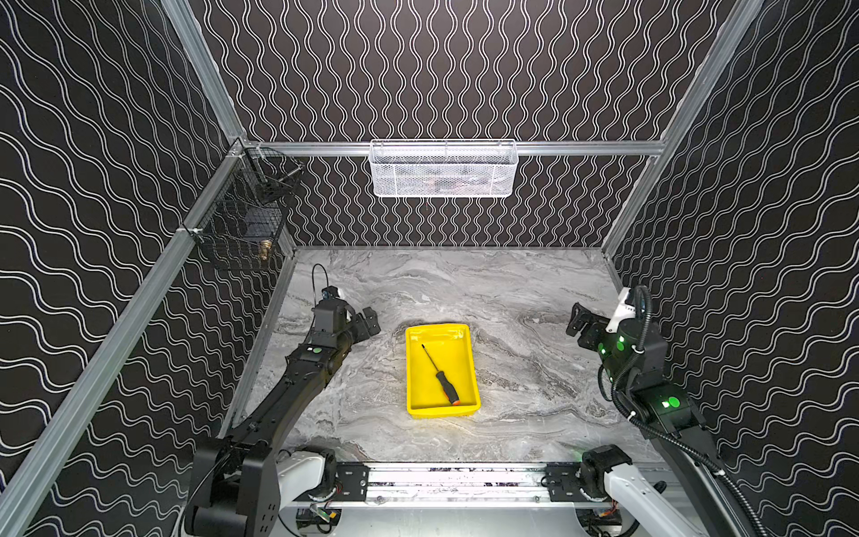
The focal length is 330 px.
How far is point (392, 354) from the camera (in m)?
0.967
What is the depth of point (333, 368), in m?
0.624
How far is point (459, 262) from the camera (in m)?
1.193
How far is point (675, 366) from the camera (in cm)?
92.0
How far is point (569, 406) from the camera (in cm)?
87.2
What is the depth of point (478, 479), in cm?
77.8
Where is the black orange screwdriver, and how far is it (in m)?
(448, 390), 0.876 m
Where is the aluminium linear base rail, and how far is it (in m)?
(388, 485), 0.768 m
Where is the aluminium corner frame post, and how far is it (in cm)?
(639, 198), 106.7 cm
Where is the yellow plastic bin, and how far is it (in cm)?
(450, 347), 96.5 cm
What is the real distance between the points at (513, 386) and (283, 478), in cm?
60.0
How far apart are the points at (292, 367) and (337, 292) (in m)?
0.243
